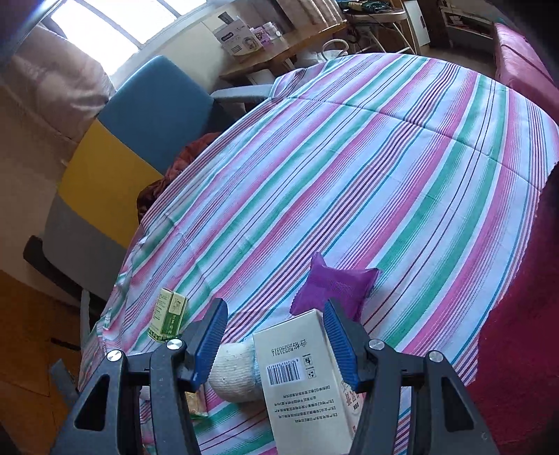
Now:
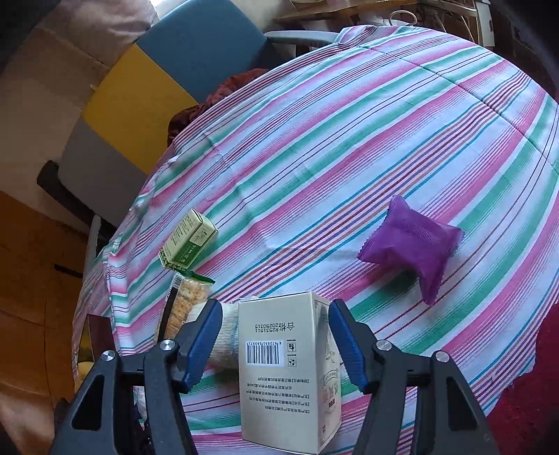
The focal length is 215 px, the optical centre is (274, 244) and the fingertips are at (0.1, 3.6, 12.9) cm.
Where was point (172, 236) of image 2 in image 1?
[154, 314]
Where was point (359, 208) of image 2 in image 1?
[290, 268]
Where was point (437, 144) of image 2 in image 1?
[357, 186]
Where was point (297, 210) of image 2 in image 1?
[243, 279]
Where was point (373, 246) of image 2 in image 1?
[298, 303]
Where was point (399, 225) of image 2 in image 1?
[315, 283]
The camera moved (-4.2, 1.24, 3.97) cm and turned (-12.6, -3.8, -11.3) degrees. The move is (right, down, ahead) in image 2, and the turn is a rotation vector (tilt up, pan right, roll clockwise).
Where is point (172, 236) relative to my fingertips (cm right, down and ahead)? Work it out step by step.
Same point in image 1: (154, 314)
Lens distortion: too large to triangulate
Depth by eye ≈ 23.5 cm
Right of the camera ≈ -12.2 cm
Down from the camera ≈ -0.9 cm
Offset = (right, down, depth) - fingertips = (-12.2, -0.9, 23.5) - (0.1, 3.6, 12.9) = (-12.3, -4.5, 10.6) cm
If I closed now, would that point be between the fingertips? no
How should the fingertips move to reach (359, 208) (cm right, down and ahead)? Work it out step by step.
Same point in image 1: (290, 268)
Lens distortion: too large to triangulate
Depth by eye ≈ 16.8 cm
Right of the camera ≈ 7.0 cm
Down from the camera ≈ -3.0 cm
Offset = (right, down, depth) - fingertips = (7.0, -3.0, 16.8) - (0.1, 3.6, 12.9) = (6.9, -6.6, 3.9) cm
If I closed now, would that point be between the fingertips? no
